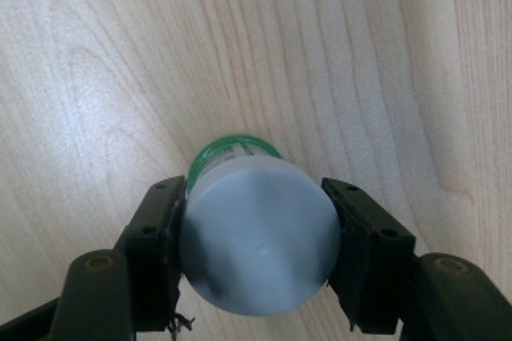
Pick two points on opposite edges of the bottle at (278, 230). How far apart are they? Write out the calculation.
Actual span ≈ 3.6 cm
Opposite edges: (184, 216), (339, 239)
Span in the image = √((339 - 184)² + (239 - 216)²) = 157 px
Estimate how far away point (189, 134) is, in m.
0.130
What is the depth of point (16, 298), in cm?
14.7
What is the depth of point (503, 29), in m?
0.126
